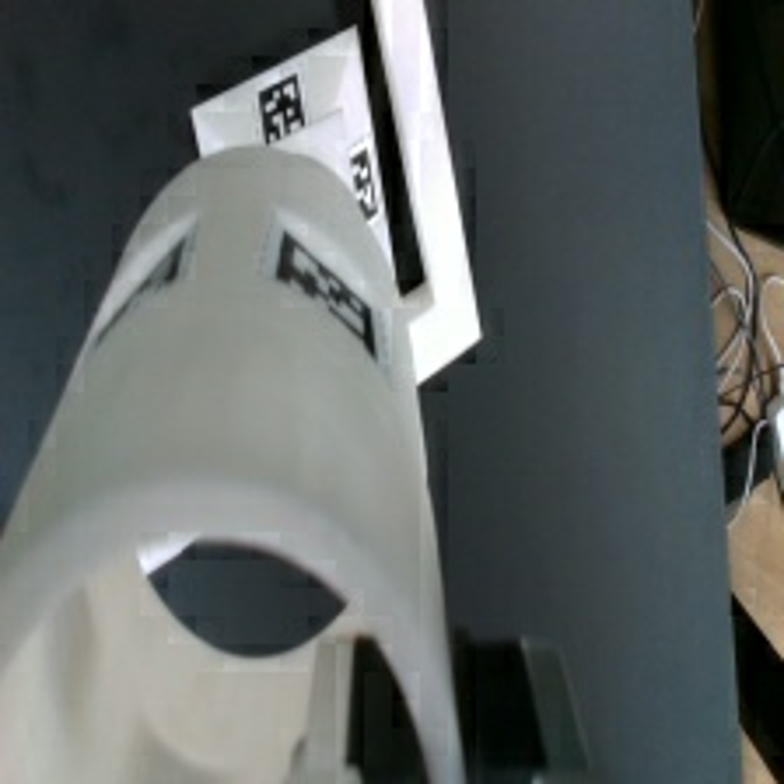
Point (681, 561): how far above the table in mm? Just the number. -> 0
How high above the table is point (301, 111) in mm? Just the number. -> 18
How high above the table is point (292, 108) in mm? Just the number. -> 16
